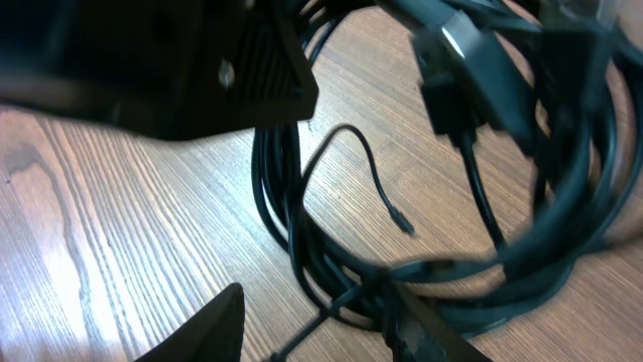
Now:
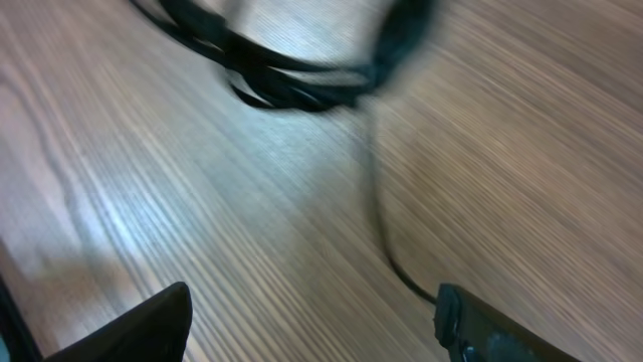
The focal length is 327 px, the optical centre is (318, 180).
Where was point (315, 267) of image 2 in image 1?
out of view
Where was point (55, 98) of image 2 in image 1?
[88, 184]
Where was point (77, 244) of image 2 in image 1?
[84, 345]
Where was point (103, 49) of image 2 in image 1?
[145, 145]
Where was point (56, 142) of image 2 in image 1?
[81, 229]
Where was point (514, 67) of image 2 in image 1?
[523, 213]
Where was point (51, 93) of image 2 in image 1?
[85, 179]
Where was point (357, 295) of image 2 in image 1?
out of view
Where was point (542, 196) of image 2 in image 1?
[557, 338]
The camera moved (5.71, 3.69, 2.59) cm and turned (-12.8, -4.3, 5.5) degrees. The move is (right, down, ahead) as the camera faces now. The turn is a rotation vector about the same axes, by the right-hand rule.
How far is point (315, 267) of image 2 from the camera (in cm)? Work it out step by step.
Match in image 1: out of view, so can't triangulate
Depth ≈ 26.7 cm
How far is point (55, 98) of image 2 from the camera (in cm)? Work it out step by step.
Match in image 1: (88, 184)
Lens distortion: small
Corrected for the turn = (88, 184) rotated by (12.8, 4.3, -5.5) degrees = (118, 132)
Shift in x = 118 - 55 = 63 px
Pixels from centre = 118 - 318 = -200 px
Depth = (focal length × move right - pixels from centre × move ahead) / shift = (327 × 5.71 - (-200) × 2.59) / 63 = (1867.17 - (-518)) / 63 = 2385.17 / 63 = 37.9 cm
